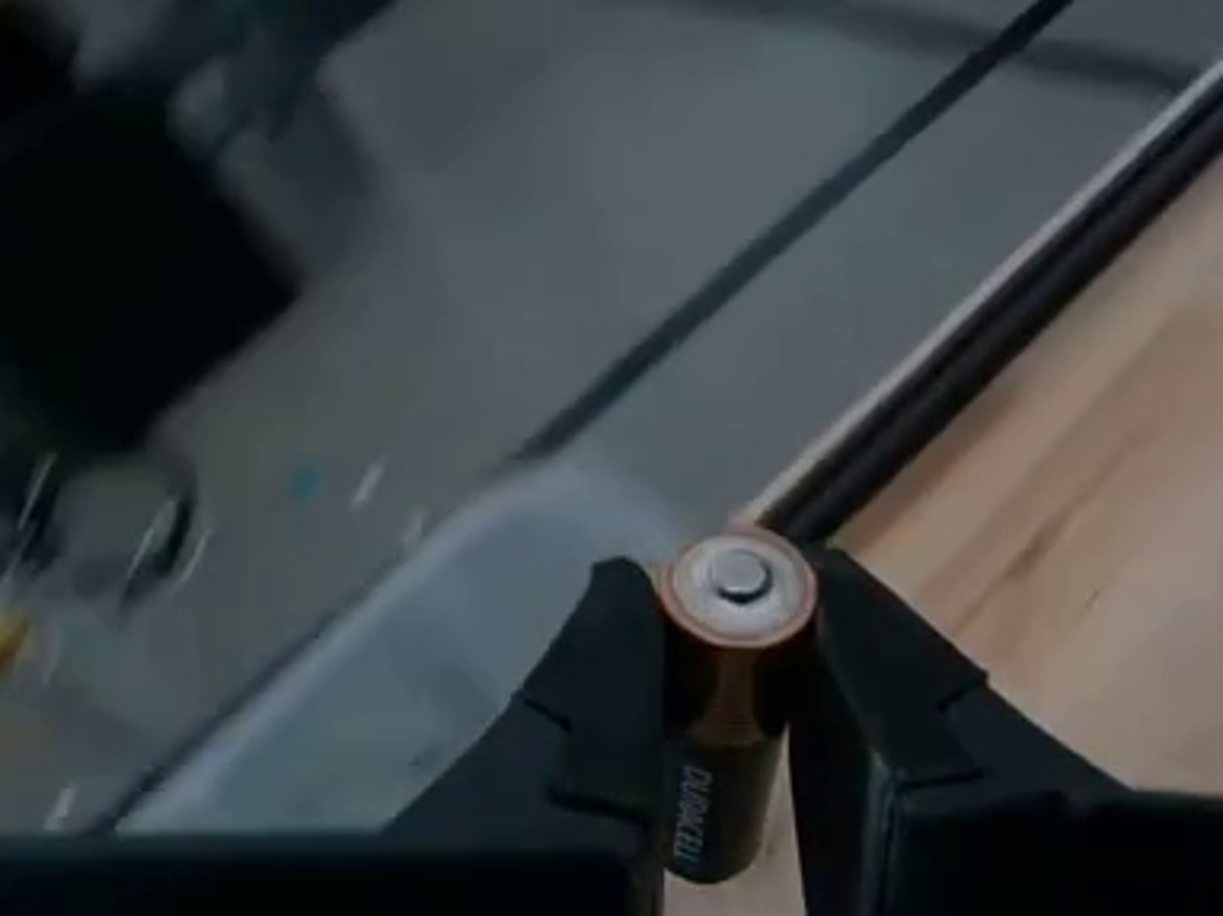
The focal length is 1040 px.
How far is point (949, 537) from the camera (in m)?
0.405
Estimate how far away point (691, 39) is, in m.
2.516
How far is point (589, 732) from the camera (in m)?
0.068
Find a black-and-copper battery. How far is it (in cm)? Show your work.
Position in the image: (736, 582)
Opposite edges: (736, 531), (741, 869)
Size in the image = √((741 − 736)² + (869 − 531)²) = 338 px
Real size ≈ 3.3 cm
Depth = focal length × real size / size in the image = 1040 × 3.3 / 338 = 10.2 cm
